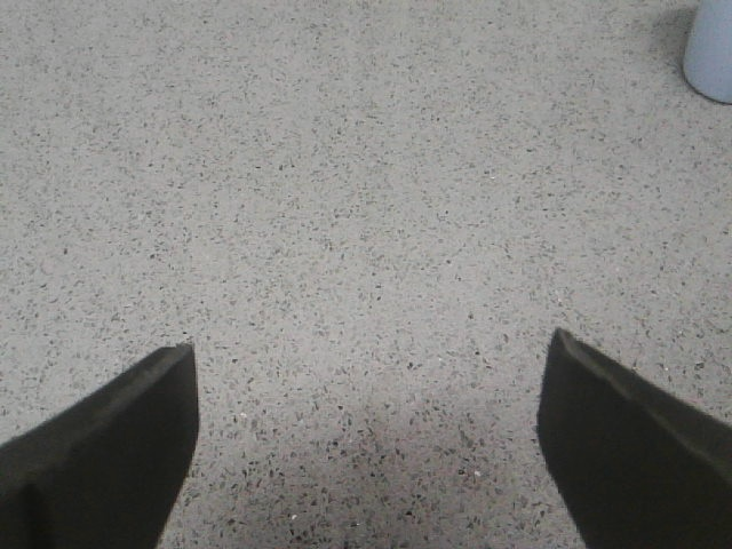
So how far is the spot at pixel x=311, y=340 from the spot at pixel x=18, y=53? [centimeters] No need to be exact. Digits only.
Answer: 31
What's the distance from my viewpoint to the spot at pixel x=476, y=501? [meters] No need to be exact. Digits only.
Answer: 0.24
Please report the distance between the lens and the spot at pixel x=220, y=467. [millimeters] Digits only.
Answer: 251
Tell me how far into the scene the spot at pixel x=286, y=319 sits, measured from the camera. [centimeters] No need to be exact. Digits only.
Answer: 29
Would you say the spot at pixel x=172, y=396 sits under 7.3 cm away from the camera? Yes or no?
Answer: no
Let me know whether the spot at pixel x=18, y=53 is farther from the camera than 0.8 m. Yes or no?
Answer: no
